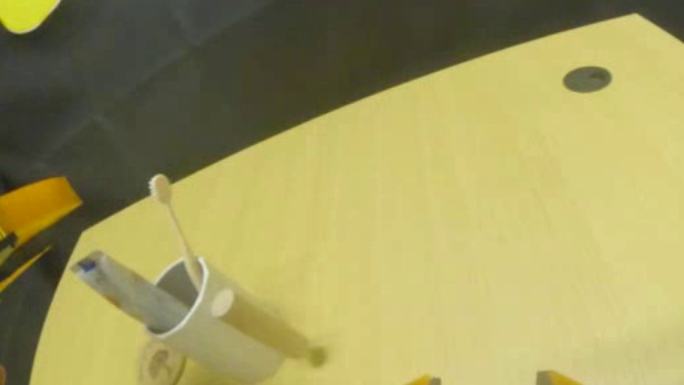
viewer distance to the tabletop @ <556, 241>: 275mm
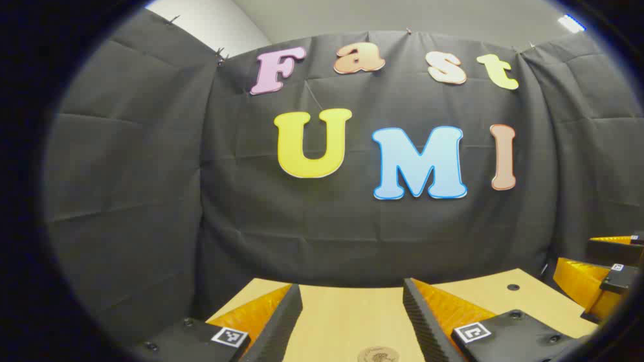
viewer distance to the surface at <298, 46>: 983mm
